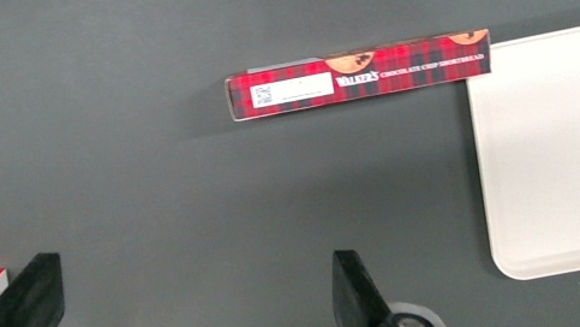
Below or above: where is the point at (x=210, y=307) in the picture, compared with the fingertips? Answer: below
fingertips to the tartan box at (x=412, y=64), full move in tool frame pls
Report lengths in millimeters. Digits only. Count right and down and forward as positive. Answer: (180, -45, 265)
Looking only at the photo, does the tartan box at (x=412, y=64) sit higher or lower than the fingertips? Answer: higher
